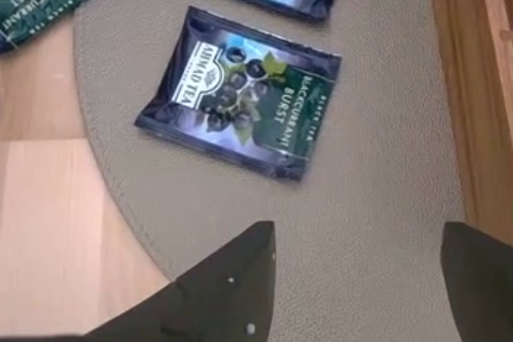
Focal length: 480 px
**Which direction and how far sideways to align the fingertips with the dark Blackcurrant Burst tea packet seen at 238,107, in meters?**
0.048 meters left, roughly.

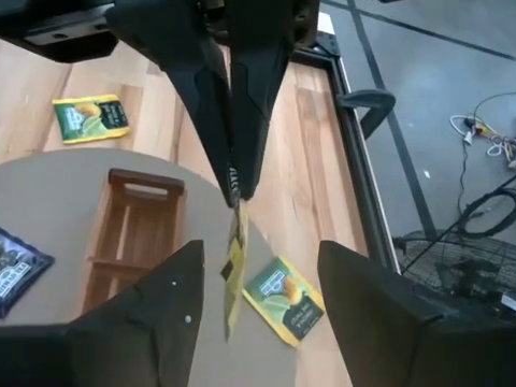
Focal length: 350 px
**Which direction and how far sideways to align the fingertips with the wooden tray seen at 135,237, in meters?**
0.109 meters left, roughly.

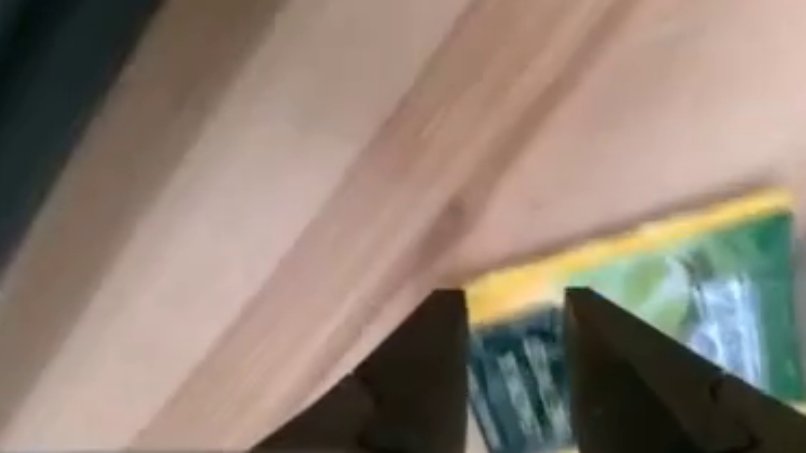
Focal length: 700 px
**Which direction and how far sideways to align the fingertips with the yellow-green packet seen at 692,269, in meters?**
0.039 meters right, roughly.

